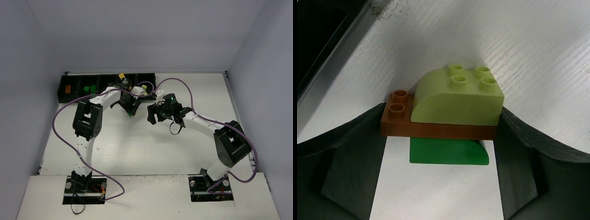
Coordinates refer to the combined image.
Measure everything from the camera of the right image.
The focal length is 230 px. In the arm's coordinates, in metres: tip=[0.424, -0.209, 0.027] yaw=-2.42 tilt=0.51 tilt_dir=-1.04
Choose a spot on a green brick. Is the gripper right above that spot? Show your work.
Green brick: at (447, 152)
Where the gripper would land: (438, 109)
Error right in the picture ≈ 0.003 m
Error up in the picture ≈ -0.012 m
Picture right, in the arm's axes = (cos(yaw), sin(yaw)) = (cos(-2.42), sin(-2.42)) = (-0.751, -0.661)
Picture up, in the arm's axes = (-sin(yaw), cos(yaw)) = (0.661, -0.751)
Move = error right × picture right + error up × picture up = 0.003 × (-0.751, -0.661) + (-0.012) × (0.661, -0.751) = (-0.010, 0.007) m
New position = tip + move = (0.424, -0.209) + (-0.010, 0.007) = (0.414, -0.202) m
Distance to move = √((-0.010)² + 0.007²) = 0.012 m
Lined up (within 0.02 m)? 0.012 < 0.02, so yes
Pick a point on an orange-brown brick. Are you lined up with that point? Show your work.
Orange-brown brick: at (397, 115)
Where the gripper would land: (438, 109)
Error right in the picture ≈ -0.023 m
Error up in the picture ≈ 0.011 m, after correcting for the viewing angle (in raw pixels, the point is below the landing spot)
Picture right, in the arm's axes = (cos(yaw), sin(yaw)) = (cos(-2.42), sin(-2.42)) = (-0.751, -0.661)
Picture up, in the arm's axes = (-sin(yaw), cos(yaw)) = (0.661, -0.751)
Move = error right × picture right + error up × picture up = -0.023 × (-0.751, -0.661) + 0.011 × (0.661, -0.751) = (0.025, 0.007) m
New position = tip + move = (0.424, -0.209) + (0.025, 0.007) = (0.449, -0.202) m
Distance to move = √(0.025² + 0.007²) = 0.026 m
Lined up (within 0.02 m)? 0.026 ≥ 0.02, so no
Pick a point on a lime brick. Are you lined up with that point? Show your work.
Lime brick: at (458, 94)
Where the gripper would land: (438, 109)
Error right in the picture ≈ 0.008 m
Error up in the picture ≈ 0.025 m
Picture right, in the arm's axes = (cos(yaw), sin(yaw)) = (cos(-2.42), sin(-2.42)) = (-0.751, -0.661)
Picture up, in the arm's axes = (-sin(yaw), cos(yaw)) = (0.661, -0.751)
Move = error right × picture right + error up × picture up = 0.008 × (-0.751, -0.661) + 0.025 × (0.661, -0.751) = (0.011, -0.024) m
New position = tip + move = (0.424, -0.209) + (0.011, -0.024) = (0.435, -0.233) m
Distance to move = √(0.011² + (-0.024)²) = 0.026 m
Lined up (within 0.02 m)? 0.026 ≥ 0.02, so no
